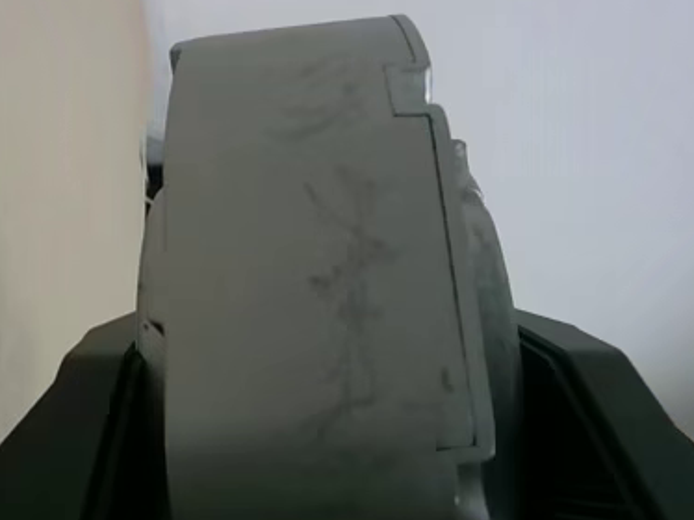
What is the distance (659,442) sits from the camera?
0.221ft

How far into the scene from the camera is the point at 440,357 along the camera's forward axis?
0.068 meters

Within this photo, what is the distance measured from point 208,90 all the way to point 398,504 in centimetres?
5.3

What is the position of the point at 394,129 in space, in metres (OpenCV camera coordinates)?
(0.005, -0.015, 0.083)

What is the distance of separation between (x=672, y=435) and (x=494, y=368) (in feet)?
0.054

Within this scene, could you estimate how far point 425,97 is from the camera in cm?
8.6

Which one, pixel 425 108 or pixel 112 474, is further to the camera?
pixel 425 108

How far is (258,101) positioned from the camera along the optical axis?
8.7 cm

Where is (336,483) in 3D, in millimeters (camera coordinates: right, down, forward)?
(-1, 20, 64)

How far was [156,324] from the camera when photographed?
2.91 inches

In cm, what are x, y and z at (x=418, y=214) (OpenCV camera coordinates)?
(0.7, -0.5, 7.6)

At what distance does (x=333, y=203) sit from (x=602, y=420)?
0.033 m

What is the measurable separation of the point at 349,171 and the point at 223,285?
19mm

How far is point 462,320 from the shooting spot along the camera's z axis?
0.229 ft

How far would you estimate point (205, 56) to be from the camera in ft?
0.305

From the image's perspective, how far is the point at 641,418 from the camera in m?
0.070

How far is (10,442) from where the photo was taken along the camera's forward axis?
0.210ft

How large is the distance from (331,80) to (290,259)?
0.089ft
